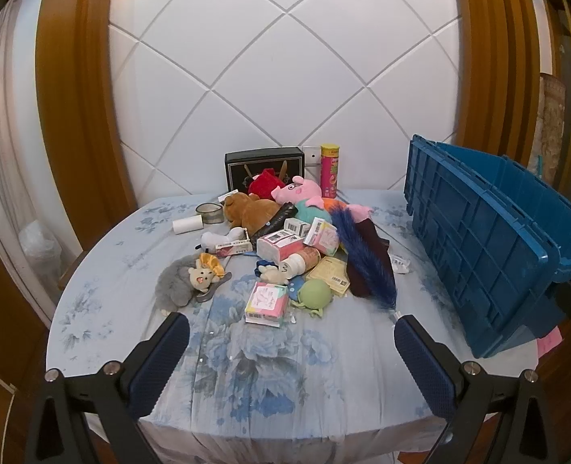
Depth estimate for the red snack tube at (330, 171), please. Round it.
88 centimeters.
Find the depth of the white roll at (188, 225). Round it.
76 centimeters.
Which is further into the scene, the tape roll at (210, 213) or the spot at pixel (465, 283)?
The tape roll at (210, 213).
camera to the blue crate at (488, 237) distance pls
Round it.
31 centimeters.
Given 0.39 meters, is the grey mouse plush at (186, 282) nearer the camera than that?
No.
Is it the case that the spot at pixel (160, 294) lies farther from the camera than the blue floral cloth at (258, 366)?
Yes.
